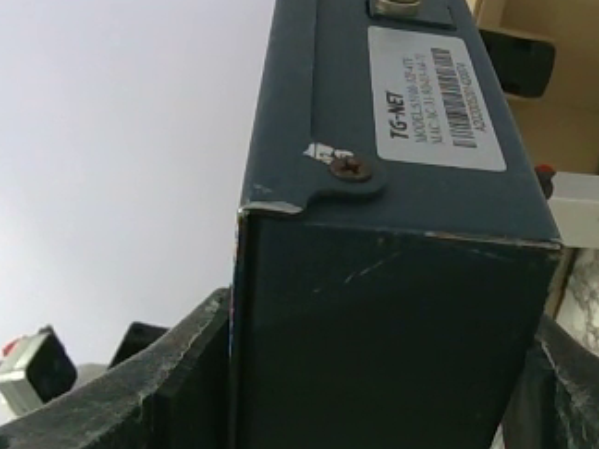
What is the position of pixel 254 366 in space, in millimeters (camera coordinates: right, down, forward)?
(-6, 20, 105)

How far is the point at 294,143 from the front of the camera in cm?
10.3

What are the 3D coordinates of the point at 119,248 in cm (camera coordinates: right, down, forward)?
(-23.0, 3.1, 99.0)

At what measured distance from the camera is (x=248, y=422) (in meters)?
0.11

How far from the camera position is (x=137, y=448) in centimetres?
8.9

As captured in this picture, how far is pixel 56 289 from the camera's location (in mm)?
988

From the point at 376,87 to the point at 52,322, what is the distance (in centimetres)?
93.7

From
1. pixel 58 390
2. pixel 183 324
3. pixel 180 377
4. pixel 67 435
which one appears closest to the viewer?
pixel 67 435

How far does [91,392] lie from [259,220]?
0.03 meters

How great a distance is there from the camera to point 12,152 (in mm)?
978

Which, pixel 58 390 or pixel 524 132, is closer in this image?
pixel 58 390

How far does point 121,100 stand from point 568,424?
95.3 cm

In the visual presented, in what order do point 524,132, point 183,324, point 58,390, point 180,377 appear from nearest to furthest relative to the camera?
point 180,377
point 183,324
point 58,390
point 524,132

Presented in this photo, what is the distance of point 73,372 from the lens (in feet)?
1.75

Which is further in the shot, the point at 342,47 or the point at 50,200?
the point at 50,200

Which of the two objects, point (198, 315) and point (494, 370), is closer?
point (494, 370)

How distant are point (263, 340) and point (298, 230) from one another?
0.78 inches

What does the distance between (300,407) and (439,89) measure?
5.8 centimetres

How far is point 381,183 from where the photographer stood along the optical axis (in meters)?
0.10

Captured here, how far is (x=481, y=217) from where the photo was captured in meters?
0.10

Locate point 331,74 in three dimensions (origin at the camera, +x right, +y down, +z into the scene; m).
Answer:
(0.006, -0.025, 0.123)

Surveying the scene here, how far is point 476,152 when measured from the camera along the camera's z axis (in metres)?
0.11

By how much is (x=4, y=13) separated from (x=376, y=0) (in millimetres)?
936
